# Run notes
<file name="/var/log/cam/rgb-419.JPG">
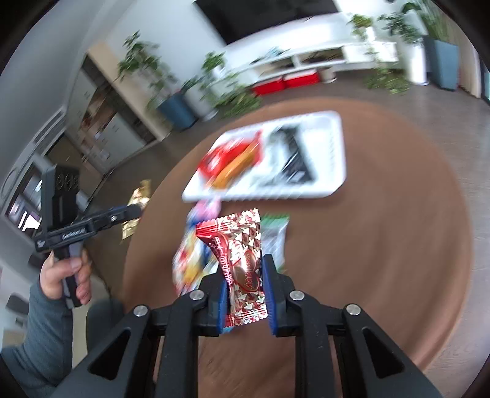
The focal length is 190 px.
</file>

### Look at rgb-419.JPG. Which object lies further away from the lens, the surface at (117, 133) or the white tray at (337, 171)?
surface at (117, 133)

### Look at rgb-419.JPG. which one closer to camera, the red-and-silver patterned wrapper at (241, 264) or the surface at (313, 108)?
red-and-silver patterned wrapper at (241, 264)

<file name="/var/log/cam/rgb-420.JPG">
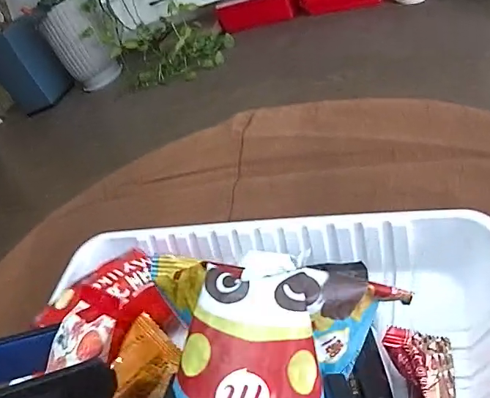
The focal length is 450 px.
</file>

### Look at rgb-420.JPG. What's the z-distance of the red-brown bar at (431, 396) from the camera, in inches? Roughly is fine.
6

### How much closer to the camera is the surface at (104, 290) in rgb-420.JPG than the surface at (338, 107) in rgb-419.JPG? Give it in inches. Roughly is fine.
4

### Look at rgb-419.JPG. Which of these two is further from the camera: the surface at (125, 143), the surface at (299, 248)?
surface at (125, 143)

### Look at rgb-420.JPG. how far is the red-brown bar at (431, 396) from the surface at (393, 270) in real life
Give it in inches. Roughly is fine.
4

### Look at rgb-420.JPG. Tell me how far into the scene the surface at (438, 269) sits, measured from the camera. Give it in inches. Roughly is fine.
9

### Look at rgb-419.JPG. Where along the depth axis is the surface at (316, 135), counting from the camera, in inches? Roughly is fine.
12

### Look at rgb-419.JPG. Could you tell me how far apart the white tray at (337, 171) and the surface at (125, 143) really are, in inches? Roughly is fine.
158

